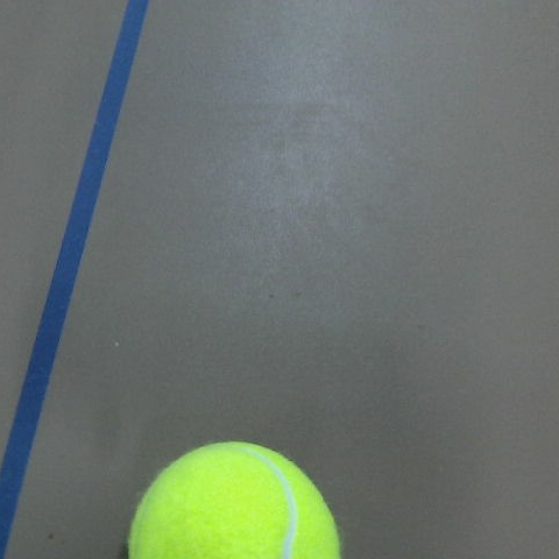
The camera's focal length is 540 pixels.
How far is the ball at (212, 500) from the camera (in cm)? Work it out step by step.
Actual span ≈ 6.0 cm
Edges: (141, 500), (323, 500)
Apparent span = 323 - 141 = 182 px
Depth = focal length * actual span / apparent span = 540 * 6.0 / 182 = 17.8 cm
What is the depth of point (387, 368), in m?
0.232
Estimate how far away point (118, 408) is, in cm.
22.4
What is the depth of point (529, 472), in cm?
22.5
